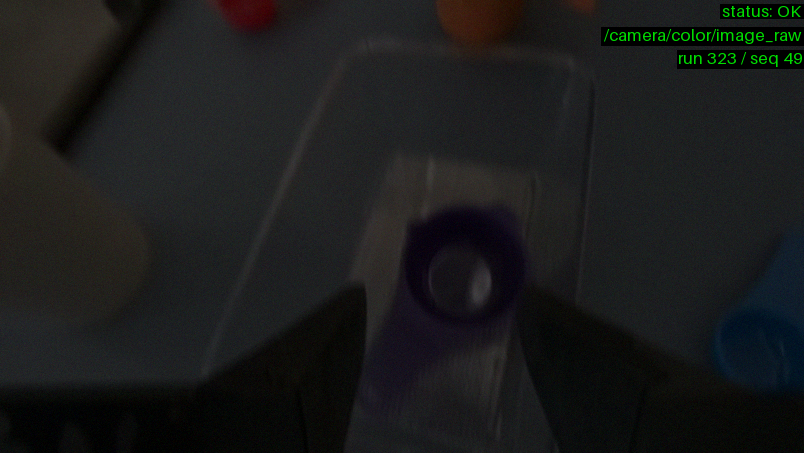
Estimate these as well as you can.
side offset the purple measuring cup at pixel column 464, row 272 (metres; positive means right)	+0.03
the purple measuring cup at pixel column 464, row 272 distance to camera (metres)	0.28
